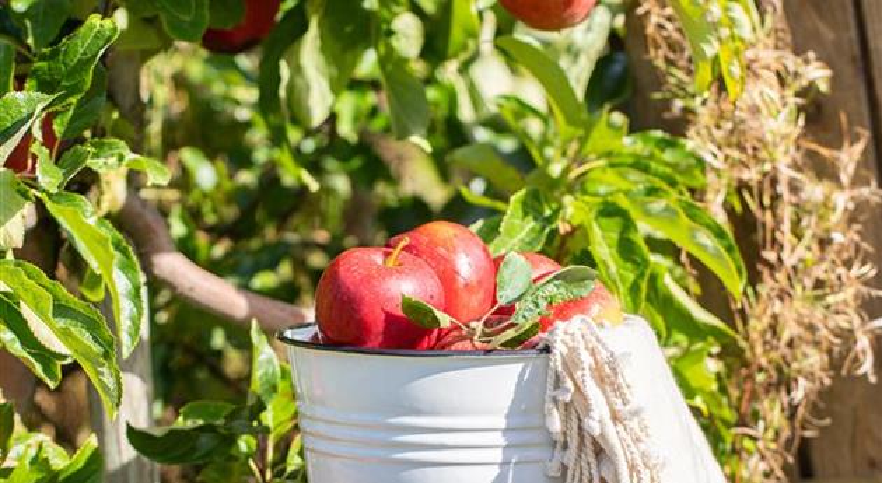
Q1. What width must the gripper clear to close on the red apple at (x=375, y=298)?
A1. 0.07 meters

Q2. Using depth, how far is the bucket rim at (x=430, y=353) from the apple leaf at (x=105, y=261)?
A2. 0.20 meters

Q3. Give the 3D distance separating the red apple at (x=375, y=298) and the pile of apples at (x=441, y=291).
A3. 0.04 meters

